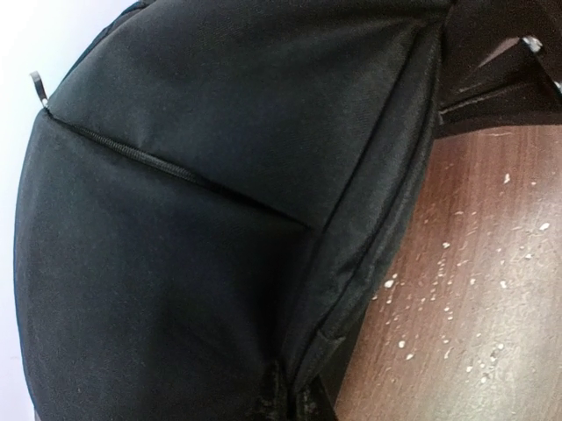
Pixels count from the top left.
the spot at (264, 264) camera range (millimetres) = 100
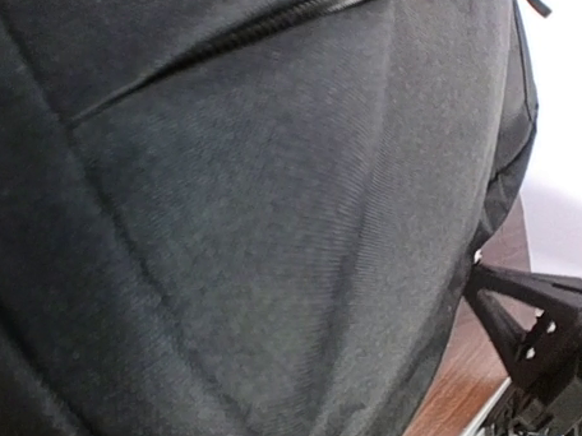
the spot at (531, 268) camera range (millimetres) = 596
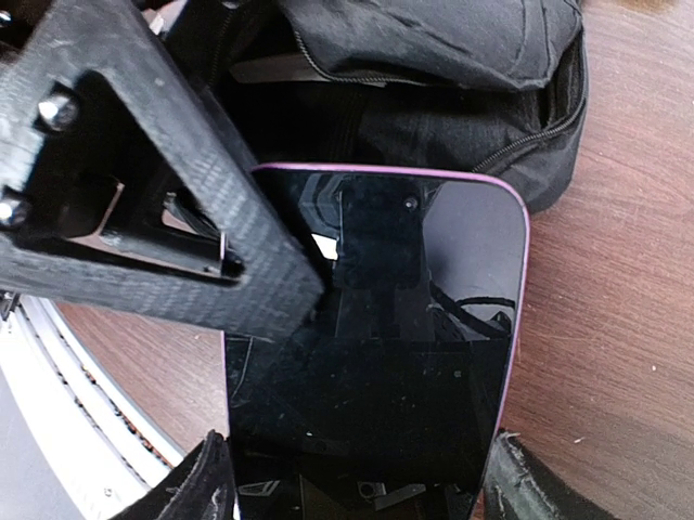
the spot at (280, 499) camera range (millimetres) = 84
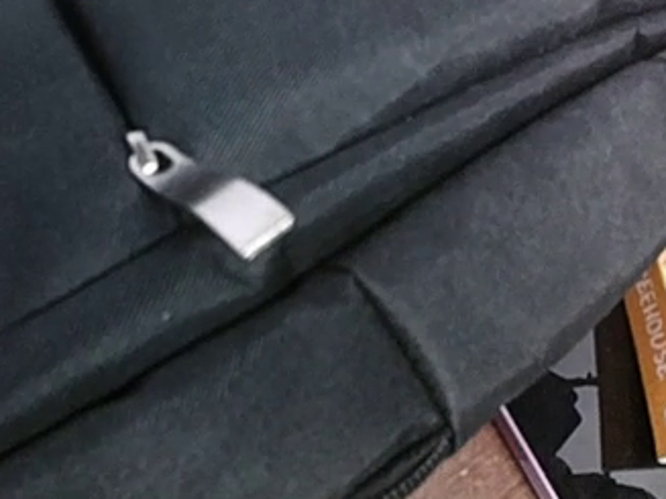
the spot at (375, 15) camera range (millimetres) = 122
